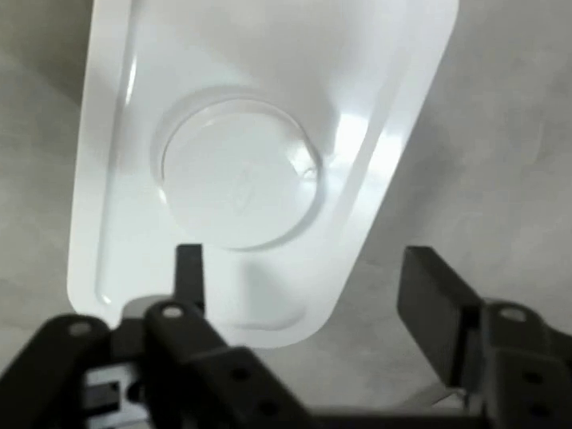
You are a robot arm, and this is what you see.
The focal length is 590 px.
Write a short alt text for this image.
A round, pale object in a glossy white tray, seen from above between black gripper jaws.
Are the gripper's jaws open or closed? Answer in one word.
Open
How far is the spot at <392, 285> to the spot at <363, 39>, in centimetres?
31.4 cm
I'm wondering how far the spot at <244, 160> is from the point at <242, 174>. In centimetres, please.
0.5 cm
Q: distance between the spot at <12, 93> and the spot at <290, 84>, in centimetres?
21.9 cm
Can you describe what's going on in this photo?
A camera on a gripper looks down at a shiny white tray on a mottled grey surface. A round, clear or whitish object sits in the tray. The gripper's two black jaws show at the bottom of the view, apart from each other.
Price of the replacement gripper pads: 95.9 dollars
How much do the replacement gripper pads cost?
The replacement gripper pads cost 95.9 dollars.
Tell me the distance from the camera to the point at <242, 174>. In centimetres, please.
19.3 cm
